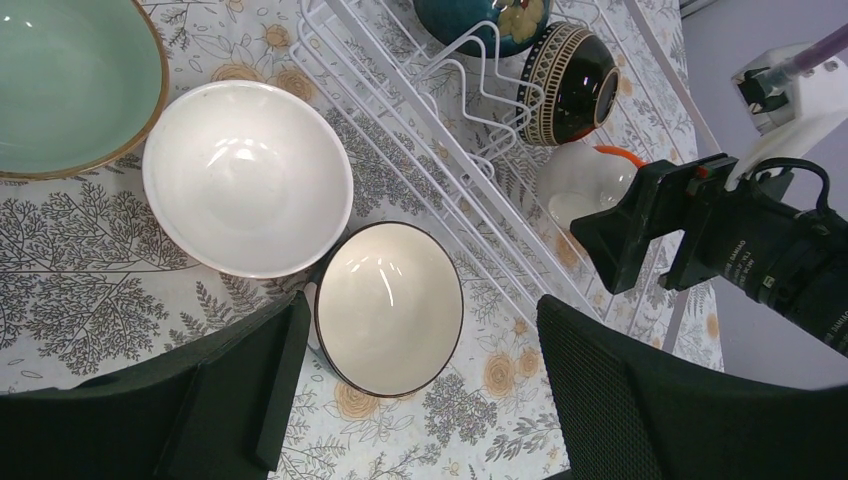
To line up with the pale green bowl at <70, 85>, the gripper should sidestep left.
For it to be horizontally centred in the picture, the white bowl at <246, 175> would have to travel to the right.
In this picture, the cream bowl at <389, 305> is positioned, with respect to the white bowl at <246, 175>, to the right.
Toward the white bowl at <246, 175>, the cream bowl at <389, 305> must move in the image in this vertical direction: up.
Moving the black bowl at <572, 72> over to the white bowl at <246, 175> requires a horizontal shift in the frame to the left.
